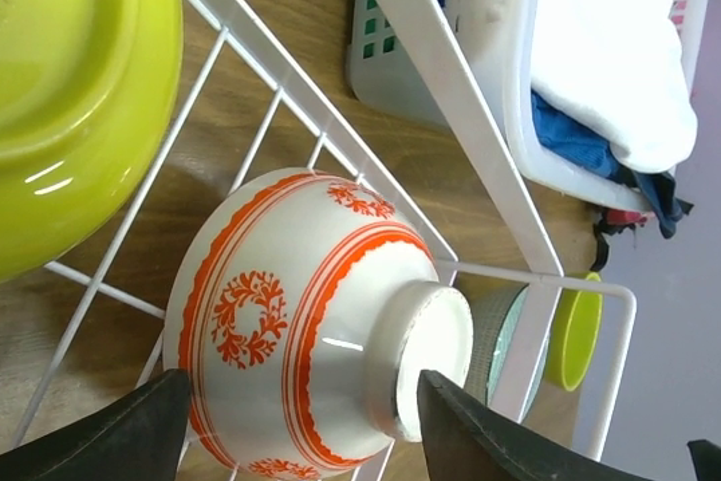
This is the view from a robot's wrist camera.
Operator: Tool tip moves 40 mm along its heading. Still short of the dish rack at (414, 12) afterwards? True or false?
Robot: True
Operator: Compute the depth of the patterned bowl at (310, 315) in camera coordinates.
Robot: Around 139 mm
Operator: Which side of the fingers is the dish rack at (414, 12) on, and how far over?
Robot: 28 mm right
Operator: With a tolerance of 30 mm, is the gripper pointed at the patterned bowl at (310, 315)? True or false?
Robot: True
